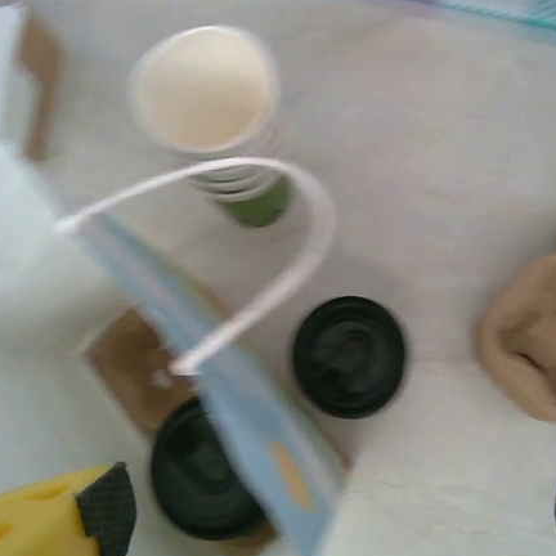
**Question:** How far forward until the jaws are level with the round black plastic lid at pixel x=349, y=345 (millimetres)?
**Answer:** 271 mm in the pointing direction.

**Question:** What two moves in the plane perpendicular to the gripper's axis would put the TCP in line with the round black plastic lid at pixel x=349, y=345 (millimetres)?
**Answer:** Move the gripper 7 mm right and 135 mm down.

